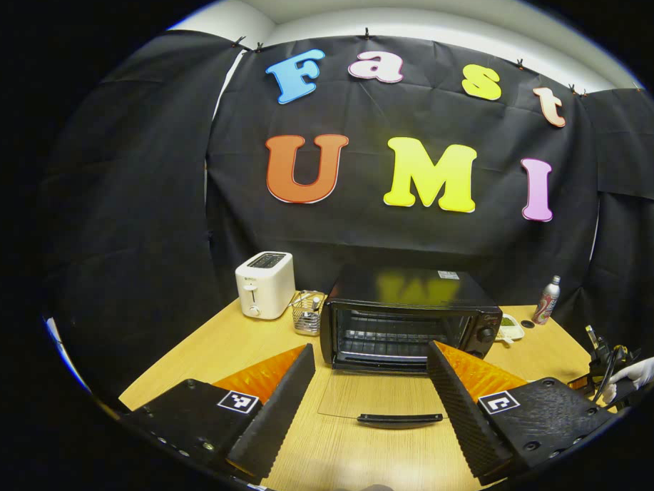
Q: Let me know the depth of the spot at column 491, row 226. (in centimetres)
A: About 71.3 cm.
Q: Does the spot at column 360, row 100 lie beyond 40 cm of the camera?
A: Yep
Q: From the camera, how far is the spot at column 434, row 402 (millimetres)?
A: It's roughly 317 mm from the lens.
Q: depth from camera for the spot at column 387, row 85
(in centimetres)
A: Its depth is about 69.2 cm.
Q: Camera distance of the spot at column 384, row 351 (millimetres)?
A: Maybe 451 mm.
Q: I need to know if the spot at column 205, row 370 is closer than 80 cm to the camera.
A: Yep
